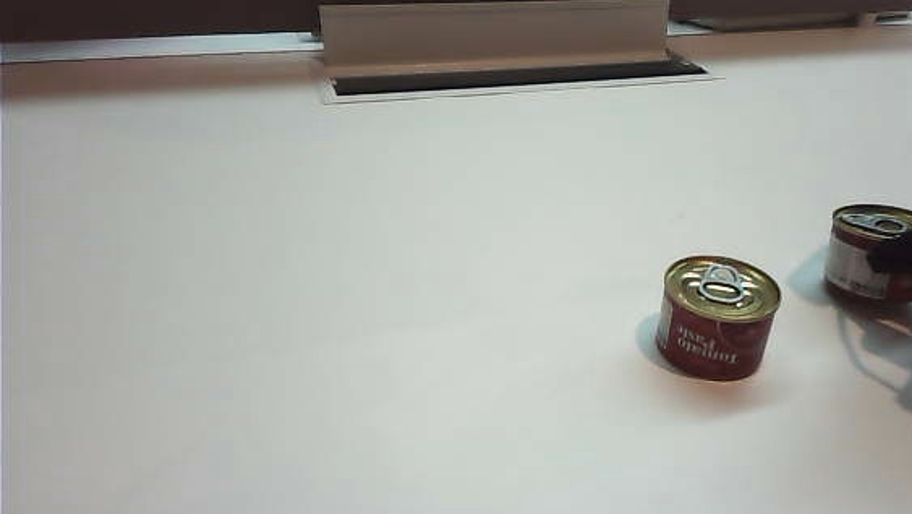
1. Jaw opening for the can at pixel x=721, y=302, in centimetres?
4.9 centimetres or so.
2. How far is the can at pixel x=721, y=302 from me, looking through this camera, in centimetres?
The can at pixel x=721, y=302 sits about 33.8 centimetres away.
